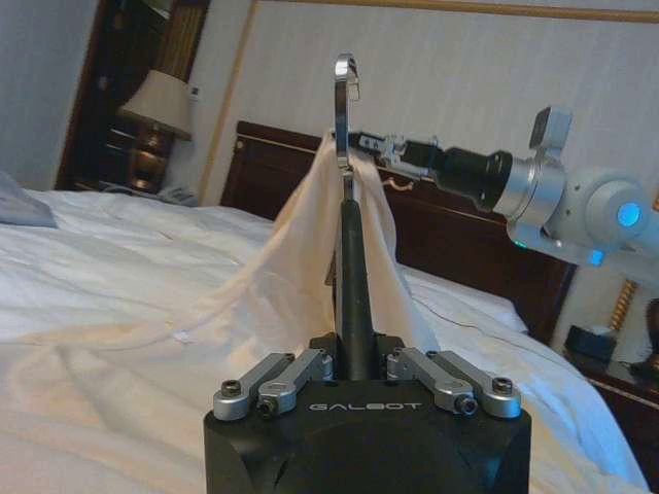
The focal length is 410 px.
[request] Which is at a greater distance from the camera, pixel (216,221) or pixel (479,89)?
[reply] Pixel (479,89).
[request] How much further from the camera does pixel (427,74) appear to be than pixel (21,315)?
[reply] 1.60 meters.
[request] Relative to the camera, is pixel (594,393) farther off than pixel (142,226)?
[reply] No.
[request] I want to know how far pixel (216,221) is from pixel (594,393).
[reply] 1.32 meters.
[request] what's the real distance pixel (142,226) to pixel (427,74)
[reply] 1.56 meters.
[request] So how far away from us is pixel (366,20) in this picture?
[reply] 2.20 meters.
